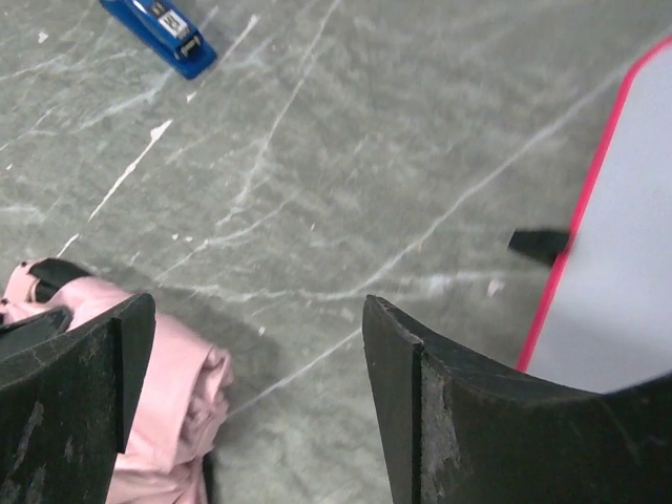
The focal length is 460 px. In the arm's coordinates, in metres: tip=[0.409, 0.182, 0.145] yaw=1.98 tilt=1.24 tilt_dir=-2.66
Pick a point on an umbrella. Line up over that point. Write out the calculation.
Umbrella: at (158, 420)
Going straight down, the gripper lands at: (313, 359)
Offset right in the picture ~ -0.073 m
Offset up in the picture ~ -0.035 m
Picture right, in the arm's axes = (cos(yaw), sin(yaw)) = (cos(1.98), sin(1.98)) = (-0.398, 0.917)
Picture up, in the arm's axes = (-sin(yaw), cos(yaw)) = (-0.917, -0.398)
Move = offset right * picture right + offset up * picture up = -0.073 * (-0.398, 0.917) + (-0.035) * (-0.917, -0.398) = (0.061, -0.053) m
Goal = tip + move = (0.409, 0.182) + (0.061, -0.053) = (0.470, 0.129) m
Distance to move = sqrt(0.061**2 + (-0.053)**2) = 0.081 m
Lined up to begin with (within 0.02 m)? 0.081 >= 0.02, so no
